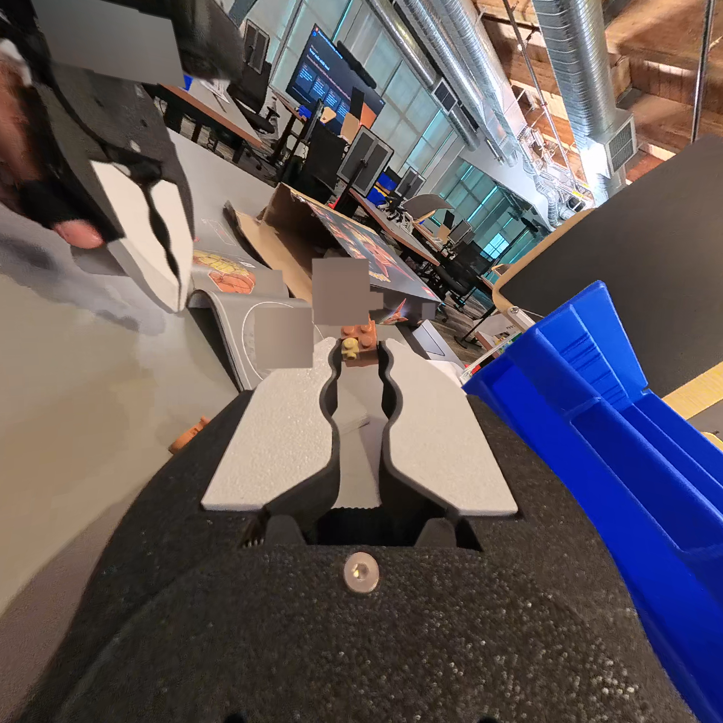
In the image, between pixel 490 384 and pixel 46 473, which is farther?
pixel 490 384

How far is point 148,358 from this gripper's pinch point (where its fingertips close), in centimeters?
17.5

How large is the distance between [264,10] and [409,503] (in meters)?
7.28

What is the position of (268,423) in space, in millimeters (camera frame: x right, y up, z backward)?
(-25, -17, -83)

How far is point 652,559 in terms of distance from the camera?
143 mm

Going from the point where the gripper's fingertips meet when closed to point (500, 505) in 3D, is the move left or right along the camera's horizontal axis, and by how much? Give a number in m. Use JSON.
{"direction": "right", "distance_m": 0.030}

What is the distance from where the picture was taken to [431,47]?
4.71 meters

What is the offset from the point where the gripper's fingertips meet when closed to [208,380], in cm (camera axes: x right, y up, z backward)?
(-12.1, -2.4, -9.6)

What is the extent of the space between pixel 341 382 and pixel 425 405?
264 mm

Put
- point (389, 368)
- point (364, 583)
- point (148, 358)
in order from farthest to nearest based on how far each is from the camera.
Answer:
point (148, 358), point (389, 368), point (364, 583)

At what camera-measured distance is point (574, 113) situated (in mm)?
3269

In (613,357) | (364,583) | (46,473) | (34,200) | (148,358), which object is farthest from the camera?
(613,357)

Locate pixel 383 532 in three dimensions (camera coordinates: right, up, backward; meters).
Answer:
(0.017, -0.131, -0.233)

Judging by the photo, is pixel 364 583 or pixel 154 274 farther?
pixel 154 274

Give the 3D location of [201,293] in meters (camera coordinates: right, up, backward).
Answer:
(-0.141, 0.059, -0.267)

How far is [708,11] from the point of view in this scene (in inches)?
75.21

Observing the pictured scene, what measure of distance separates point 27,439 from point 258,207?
555 mm

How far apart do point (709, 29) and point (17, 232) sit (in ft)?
12.13

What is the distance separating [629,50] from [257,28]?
347.7 cm

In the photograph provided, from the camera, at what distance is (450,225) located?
463.8 centimetres

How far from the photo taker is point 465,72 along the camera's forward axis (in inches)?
191.12

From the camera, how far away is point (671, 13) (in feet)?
8.46

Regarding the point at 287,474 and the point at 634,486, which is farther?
the point at 634,486

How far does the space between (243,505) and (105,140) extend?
0.742 feet

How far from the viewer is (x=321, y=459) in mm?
73

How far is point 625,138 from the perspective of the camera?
3.36 meters

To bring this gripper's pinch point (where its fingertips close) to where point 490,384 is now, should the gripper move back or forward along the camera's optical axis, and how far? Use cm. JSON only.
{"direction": "forward", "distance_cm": 9.4}
